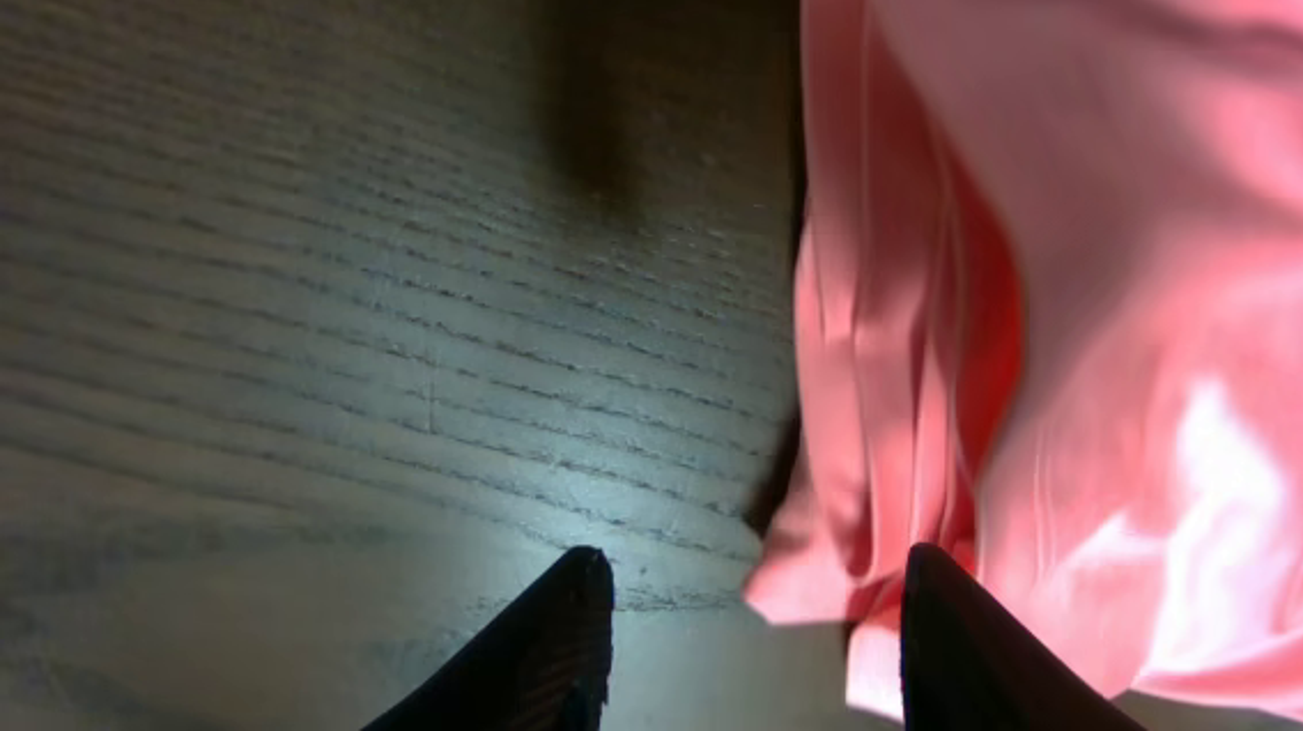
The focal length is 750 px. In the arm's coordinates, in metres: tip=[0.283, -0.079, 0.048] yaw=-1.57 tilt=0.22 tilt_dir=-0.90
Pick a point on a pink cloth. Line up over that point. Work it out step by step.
Pink cloth: pixel (1136, 263)
Going straight down, the gripper lands at: (686, 390)
Offset right in the picture ≈ 0.086 m
Offset up in the picture ≈ 0.028 m
Picture right, in the arm's axes = (cos(yaw), sin(yaw)) = (cos(-1.57), sin(-1.57)) = (0.001, -1.000)
Picture up, in the arm's axes = (-sin(yaw), cos(yaw)) = (1.000, 0.001)
Move = offset right × picture right + offset up × picture up = 0.086 × (0.001, -1.000) + 0.028 × (1.000, 0.001) = (0.028, -0.086) m
New position = tip + move = (0.283, -0.079) + (0.028, -0.086) = (0.311, -0.165) m
Length of the move = √(0.028² + (-0.086)²) = 0.090 m
Lined up already (within 0.02 m)? 0.090 ≥ 0.02, so no
